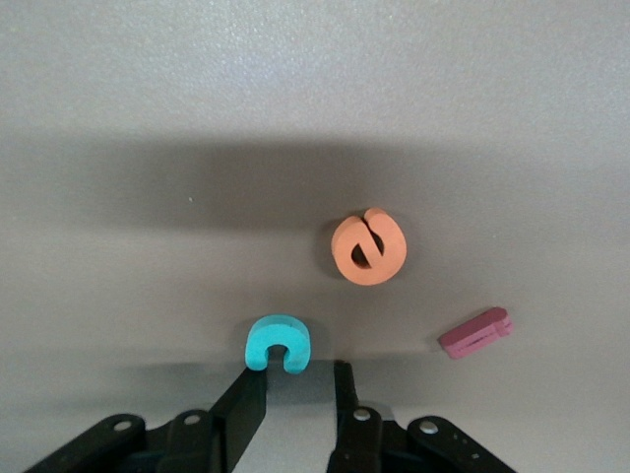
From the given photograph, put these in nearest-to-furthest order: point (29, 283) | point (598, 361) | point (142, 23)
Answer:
point (142, 23)
point (29, 283)
point (598, 361)

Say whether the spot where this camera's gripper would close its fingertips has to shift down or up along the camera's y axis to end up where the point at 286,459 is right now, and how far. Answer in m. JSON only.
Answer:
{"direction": "down", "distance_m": 0.035}

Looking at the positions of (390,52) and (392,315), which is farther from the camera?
(392,315)

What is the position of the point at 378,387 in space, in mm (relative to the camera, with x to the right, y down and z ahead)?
(26, 62, 161)

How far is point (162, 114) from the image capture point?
119mm

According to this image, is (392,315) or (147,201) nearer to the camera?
(147,201)

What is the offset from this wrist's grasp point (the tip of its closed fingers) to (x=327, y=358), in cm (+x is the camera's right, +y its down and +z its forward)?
(1.4, -1.5, -1.1)

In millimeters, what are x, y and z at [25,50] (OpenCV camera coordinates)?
(-85, -55, 110)

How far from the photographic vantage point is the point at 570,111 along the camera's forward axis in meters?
0.131

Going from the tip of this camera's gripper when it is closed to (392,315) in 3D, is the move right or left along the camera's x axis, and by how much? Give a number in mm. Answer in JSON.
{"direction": "right", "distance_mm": 40}

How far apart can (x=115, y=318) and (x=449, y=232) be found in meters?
0.127

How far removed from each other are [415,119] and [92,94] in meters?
0.102

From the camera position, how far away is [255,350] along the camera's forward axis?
0.142 m

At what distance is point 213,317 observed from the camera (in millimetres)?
143

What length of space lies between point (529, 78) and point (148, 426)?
0.194 m

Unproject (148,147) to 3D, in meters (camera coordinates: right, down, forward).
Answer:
(-0.055, -0.030, 0.122)

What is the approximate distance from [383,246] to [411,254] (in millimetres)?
14

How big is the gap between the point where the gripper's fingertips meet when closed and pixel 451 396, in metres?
0.069

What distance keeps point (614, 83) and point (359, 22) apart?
90mm

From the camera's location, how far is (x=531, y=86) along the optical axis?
0.127 m

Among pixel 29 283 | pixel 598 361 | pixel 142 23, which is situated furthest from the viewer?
pixel 598 361

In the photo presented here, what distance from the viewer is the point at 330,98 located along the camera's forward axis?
4.82 inches

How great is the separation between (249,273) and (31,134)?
8.1cm

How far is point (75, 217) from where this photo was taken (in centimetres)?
12.7

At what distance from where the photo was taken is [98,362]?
0.473 feet

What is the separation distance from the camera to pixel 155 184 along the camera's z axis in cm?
12.6

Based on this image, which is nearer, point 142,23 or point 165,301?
point 142,23
